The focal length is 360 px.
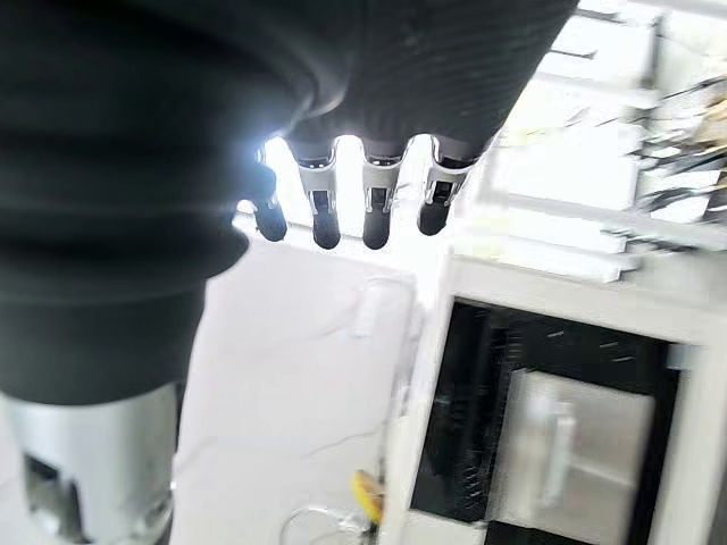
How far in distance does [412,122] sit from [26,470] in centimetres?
11.1

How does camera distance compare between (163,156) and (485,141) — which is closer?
(163,156)

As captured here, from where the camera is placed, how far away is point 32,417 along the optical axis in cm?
6.4

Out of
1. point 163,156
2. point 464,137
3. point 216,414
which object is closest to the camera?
point 163,156

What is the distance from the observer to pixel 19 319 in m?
0.060

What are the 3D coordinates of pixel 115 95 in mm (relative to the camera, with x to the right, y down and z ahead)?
(-32, -27, 49)

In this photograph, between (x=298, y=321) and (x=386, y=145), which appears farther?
(x=298, y=321)

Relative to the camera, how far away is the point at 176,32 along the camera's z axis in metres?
0.050

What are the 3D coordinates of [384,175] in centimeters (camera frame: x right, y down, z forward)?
(1.5, -4.5, 13.8)

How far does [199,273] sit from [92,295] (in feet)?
0.057

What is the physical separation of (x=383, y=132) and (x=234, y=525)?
1074 mm

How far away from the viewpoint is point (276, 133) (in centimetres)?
6.9

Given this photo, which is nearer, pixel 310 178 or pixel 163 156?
pixel 163 156

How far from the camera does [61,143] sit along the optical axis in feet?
0.163

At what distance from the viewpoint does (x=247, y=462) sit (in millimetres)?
922

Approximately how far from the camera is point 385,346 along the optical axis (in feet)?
3.251

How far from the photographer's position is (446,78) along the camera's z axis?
0.076 meters

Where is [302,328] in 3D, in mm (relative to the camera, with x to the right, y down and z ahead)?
(-115, 97, 954)

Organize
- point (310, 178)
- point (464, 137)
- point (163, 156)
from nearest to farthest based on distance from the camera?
point (163, 156) → point (464, 137) → point (310, 178)

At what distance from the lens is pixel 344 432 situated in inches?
37.67

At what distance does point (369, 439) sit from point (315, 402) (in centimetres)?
17.9

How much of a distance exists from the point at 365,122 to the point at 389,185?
6.0 centimetres
